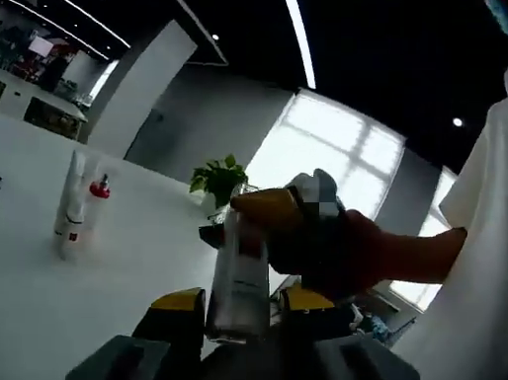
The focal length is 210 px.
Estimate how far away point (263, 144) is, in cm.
275.6
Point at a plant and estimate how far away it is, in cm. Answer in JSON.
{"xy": [215, 180], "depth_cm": 118.6}
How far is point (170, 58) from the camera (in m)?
2.419
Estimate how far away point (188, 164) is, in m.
3.049
